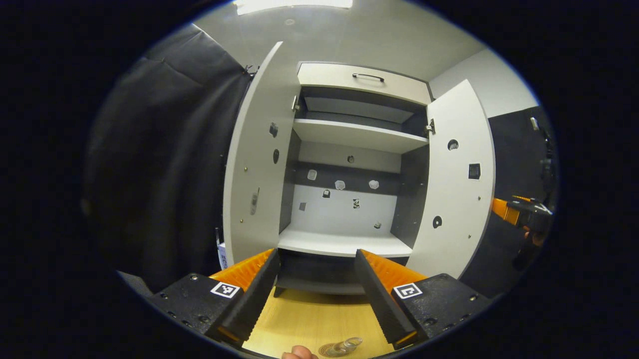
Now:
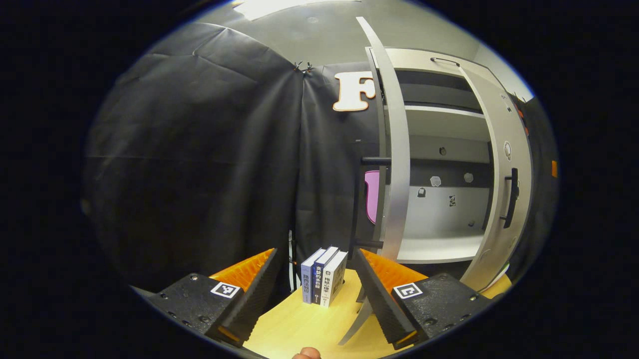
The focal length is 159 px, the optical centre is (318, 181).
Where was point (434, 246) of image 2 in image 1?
[331, 240]
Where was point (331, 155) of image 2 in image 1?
hidden
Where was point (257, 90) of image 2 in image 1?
[201, 94]
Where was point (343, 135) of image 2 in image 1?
hidden
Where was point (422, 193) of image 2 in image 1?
[327, 194]
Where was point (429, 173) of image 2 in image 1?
[334, 177]
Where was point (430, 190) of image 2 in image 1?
[334, 192]
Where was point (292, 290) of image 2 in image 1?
hidden
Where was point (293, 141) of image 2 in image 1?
[224, 140]
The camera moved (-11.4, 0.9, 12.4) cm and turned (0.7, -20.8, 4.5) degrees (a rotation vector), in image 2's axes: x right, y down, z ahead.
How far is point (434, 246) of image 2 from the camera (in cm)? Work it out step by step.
Match in image 1: (331, 240)
Lens distortion: too large to triangulate
Depth ~ 37.5 cm
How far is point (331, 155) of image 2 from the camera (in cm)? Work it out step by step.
Match in image 1: hidden, so can't triangulate
Depth ~ 76.6 cm
